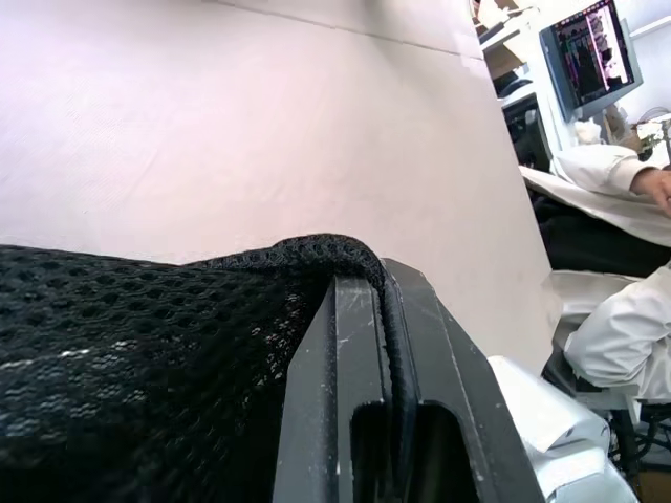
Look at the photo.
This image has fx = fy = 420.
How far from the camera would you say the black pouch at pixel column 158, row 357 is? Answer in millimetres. Around 73 mm.
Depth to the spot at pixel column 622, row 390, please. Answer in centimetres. I'd say 81.1 cm.
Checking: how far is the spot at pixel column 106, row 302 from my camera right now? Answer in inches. The depth is 3.1 in.
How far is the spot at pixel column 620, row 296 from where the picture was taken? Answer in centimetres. 77.3 cm, roughly.
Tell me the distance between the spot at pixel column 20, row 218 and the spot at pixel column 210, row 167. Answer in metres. approx 0.079 m
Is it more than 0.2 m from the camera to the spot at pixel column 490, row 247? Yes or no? yes
